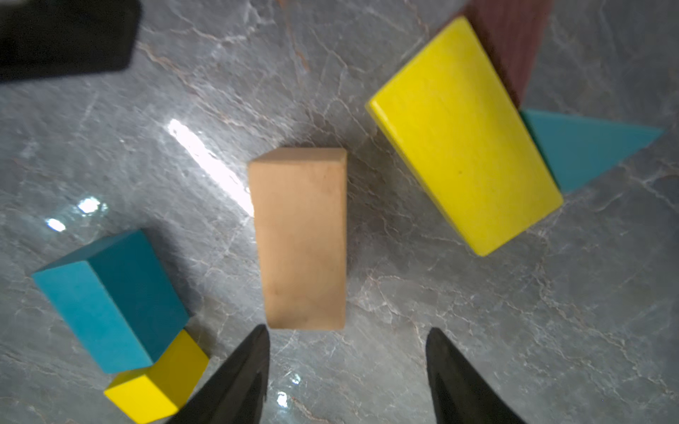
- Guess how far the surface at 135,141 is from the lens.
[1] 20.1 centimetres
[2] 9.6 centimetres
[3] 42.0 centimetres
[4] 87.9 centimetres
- [2]
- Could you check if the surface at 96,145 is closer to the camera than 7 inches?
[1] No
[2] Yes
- [2]
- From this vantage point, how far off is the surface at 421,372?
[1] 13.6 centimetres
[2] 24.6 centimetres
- [1]
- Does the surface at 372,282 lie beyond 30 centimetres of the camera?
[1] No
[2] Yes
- [1]
